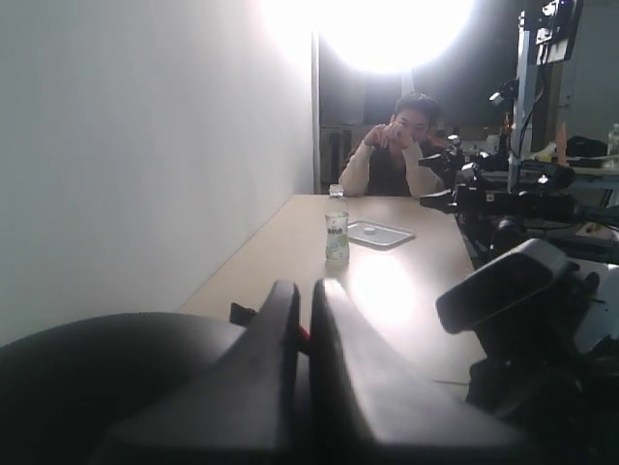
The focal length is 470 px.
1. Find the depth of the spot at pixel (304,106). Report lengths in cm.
Around 212.3 cm.
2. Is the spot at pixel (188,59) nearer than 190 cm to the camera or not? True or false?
True.
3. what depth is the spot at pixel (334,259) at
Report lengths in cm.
Around 130.4 cm.
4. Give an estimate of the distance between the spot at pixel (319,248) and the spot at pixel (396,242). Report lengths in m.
Around 0.232 m.
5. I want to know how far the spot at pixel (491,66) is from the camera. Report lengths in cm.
Around 360.0 cm.
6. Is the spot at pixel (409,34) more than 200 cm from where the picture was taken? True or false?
True.
